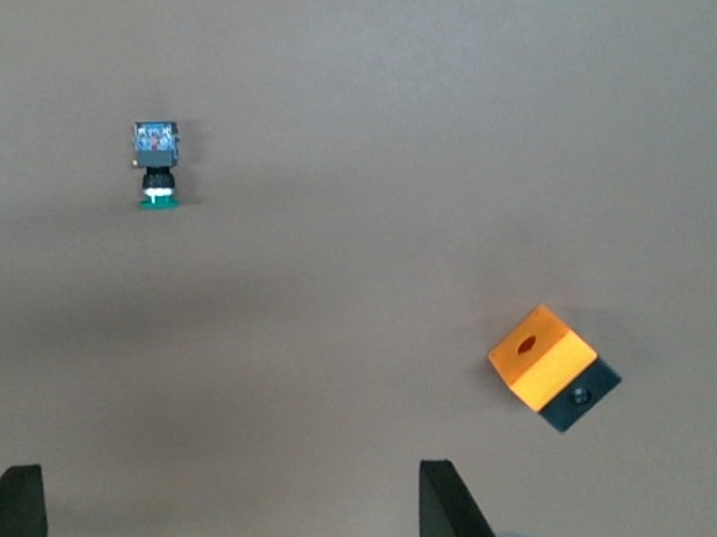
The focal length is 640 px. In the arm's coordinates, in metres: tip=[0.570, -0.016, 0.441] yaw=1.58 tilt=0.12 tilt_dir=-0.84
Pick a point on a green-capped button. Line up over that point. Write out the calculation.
Green-capped button: pixel (157, 157)
Spot straight below the gripper: (299, 214)
Offset right in the picture ≈ -0.124 m
Offset up in the picture ≈ 0.055 m
Picture right, in the arm's axes = (cos(yaw), sin(yaw)) = (cos(1.58), sin(1.58)) = (-0.009, 1.000)
Picture up, in the arm's axes = (-sin(yaw), cos(yaw)) = (-1.000, -0.009)
Move = offset right × picture right + offset up × picture up = -0.124 × (-0.009, 1.000) + 0.055 × (-1.000, -0.009) = (-0.054, -0.124) m
New position = tip + move = (0.570, -0.016) + (-0.054, -0.124) = (0.516, -0.140) m
Distance to move = √((-0.054)² + (-0.124)²) = 0.135 m
Lined up to begin with (within 0.02 m)? 0.135 ≥ 0.02, so no
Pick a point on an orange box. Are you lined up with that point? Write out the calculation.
Orange box: pixel (552, 356)
Spot straight below the gripper: (299, 214)
Offset right in the picture ≈ 0.217 m
Offset up in the picture ≈ -0.111 m
Picture right, in the arm's axes = (cos(yaw), sin(yaw)) = (cos(1.58), sin(1.58)) = (-0.009, 1.000)
Picture up, in the arm's axes = (-sin(yaw), cos(yaw)) = (-1.000, -0.009)
Move = offset right × picture right + offset up × picture up = 0.217 × (-0.009, 1.000) + (-0.111) × (-1.000, -0.009) = (0.109, 0.218) m
New position = tip + move = (0.570, -0.016) + (0.109, 0.218) = (0.679, 0.202) m
Distance to move = √(0.109² + 0.218²) = 0.244 m
Lined up (within 0.02 m)? 0.244 ≥ 0.02, so no
